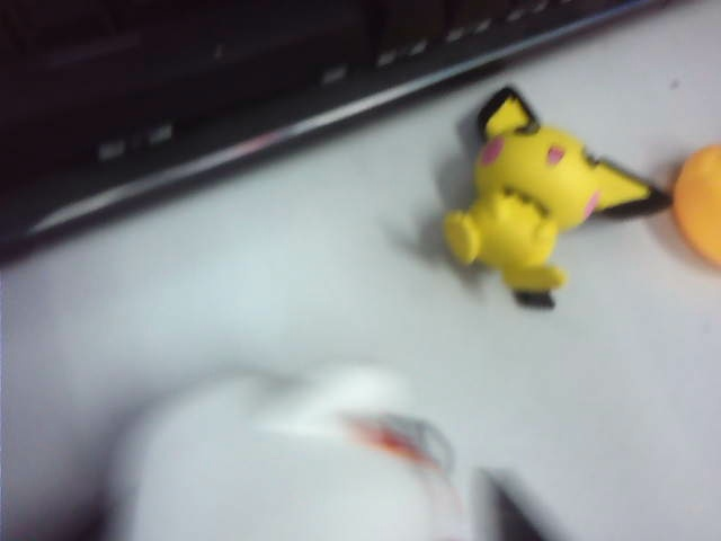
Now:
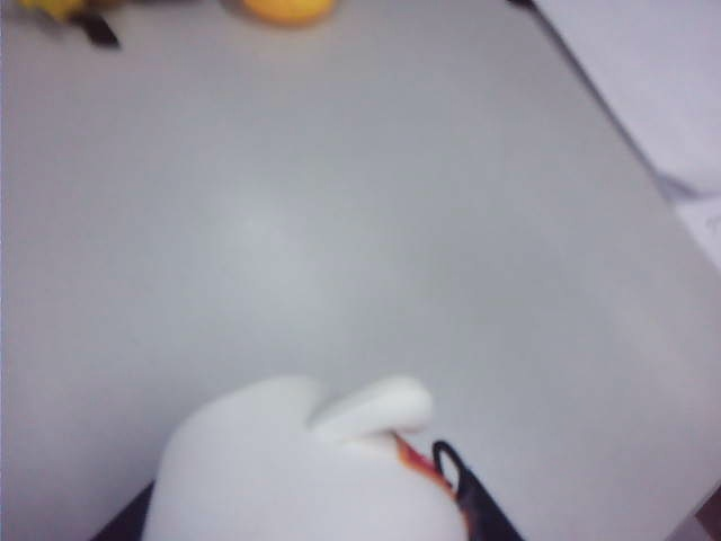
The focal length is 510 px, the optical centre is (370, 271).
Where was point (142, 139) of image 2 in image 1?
[610, 489]
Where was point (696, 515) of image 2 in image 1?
out of view
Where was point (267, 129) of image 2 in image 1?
out of view
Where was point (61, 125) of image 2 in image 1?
[512, 464]
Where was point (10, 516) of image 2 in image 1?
out of view
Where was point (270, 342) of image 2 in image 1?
out of view
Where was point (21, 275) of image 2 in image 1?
out of view
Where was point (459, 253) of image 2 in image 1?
out of view
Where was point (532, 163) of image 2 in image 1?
out of view
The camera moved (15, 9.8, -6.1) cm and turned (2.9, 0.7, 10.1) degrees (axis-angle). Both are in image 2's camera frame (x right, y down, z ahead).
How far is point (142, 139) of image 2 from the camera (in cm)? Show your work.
Match in image 1: (610, 489)
Lens distortion: small
Corrected for the turn = (610, 489) rotated by (-2.9, -0.7, -10.1) degrees = (645, 473)
Disparity in x = 645 - 142 = 503 px
Pixels from centre = 645 - 370 = 275 px
Depth = (focal length * move right - pixels from centre * move ahead) / disparity = (510 * 15 - 275 * (-6.1)) / 503 = (7650 - (-1677.5)) / 503 = 9327.5 / 503 = 18.5 cm
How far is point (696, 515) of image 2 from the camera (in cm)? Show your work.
Match in image 1: out of view, so can't triangulate
Depth by eye ≈ 17.1 cm
